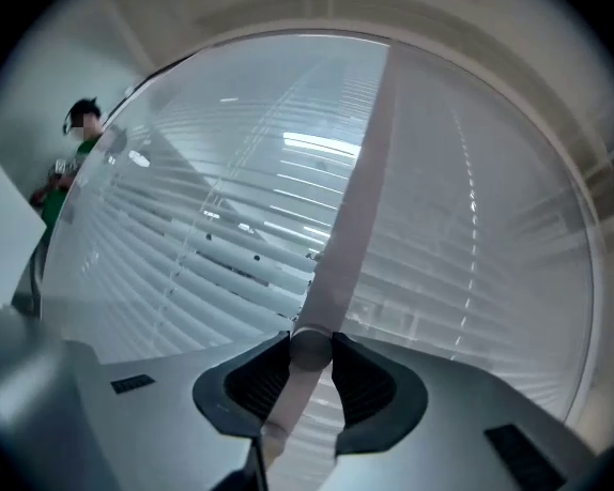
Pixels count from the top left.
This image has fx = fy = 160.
[request] Depth comparison between the round knob at pixel (309, 349) and the post at pixel (355, 216): which is farther?
[reply] That's the post.
[request] Which sits closer to the camera, the point at (338, 291) or the point at (205, 118), in this frame?
[reply] The point at (338, 291), it seems.
[request] Compute the depth of the point at (284, 146) in camera coordinates. In centimetres, please.
[reply] It's 18.9 cm away.
[request] How far is the point at (233, 150) from me, looking through this camera (centimetres)?
[reply] It's roughly 19.5 cm from the lens.
